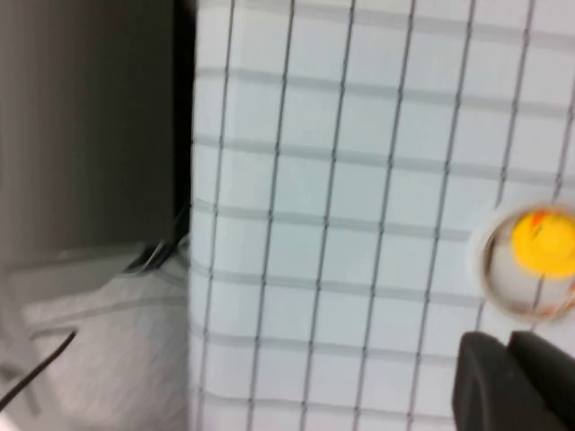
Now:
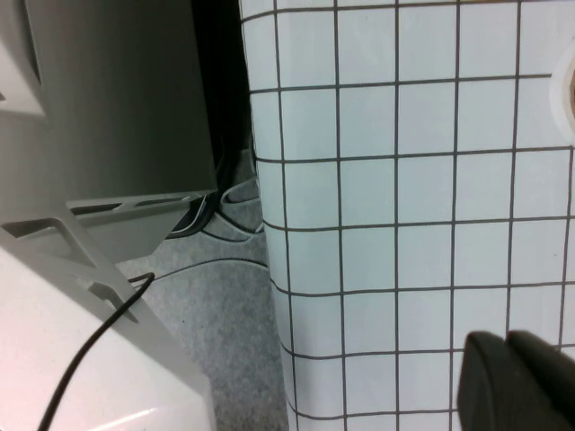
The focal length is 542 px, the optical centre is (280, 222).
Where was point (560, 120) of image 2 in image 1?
[472, 275]
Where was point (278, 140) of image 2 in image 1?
[209, 253]
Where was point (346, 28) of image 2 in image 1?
[286, 161]
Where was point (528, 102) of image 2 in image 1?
[445, 253]
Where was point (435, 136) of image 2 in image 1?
[356, 271]
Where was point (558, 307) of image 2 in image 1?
out of view
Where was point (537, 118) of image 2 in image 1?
[452, 268]
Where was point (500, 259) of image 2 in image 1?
[404, 393]
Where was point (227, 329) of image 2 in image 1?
[166, 371]
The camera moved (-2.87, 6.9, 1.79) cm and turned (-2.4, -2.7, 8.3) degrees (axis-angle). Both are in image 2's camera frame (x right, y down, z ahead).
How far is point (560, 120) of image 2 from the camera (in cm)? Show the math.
In image 1: (472, 275)
Lens distortion: small
Corrected for the turn = (472, 275) rotated by (2.4, 2.7, -8.3) degrees = (505, 222)
Parallax in y = 222 - 120 = 102 px
Pixels from centre = 222 - 222 = 0 px
Depth = (focal length * move down - pixels from centre * move ahead) / parallax = (542 * 6.9 - 0 * 1.79) / 102 = (3739.8 - 0) / 102 = 3739.8 / 102 = 36.7 cm
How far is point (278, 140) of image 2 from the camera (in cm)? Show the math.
In image 1: (209, 253)
Lens distortion: small
Corrected for the turn = (209, 253) rotated by (2.4, 2.7, -8.3) degrees = (238, 238)
Parallax in y = 238 - 140 = 98 px
Pixels from centre = 238 - 222 = 16 px
Depth = (focal length * move down - pixels from centre * move ahead) / parallax = (542 * 6.9 - 16 * 1.79) / 98 = (3739.8 - 28.64) / 98 = 3711.16 / 98 = 37.9 cm
